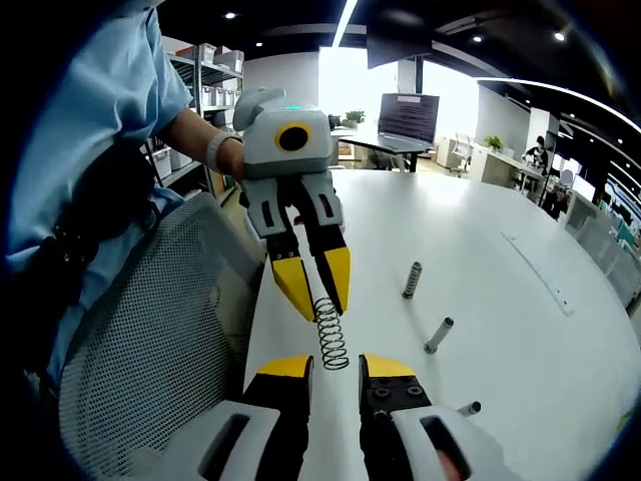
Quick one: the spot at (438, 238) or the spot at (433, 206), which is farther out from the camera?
The spot at (433, 206) is further away.
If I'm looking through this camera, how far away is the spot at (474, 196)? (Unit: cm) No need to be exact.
The camera is 63 centimetres from the spot at (474, 196).
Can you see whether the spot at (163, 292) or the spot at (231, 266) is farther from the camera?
The spot at (231, 266), by depth.
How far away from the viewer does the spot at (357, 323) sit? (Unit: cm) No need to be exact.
I'd estimate 26 centimetres.
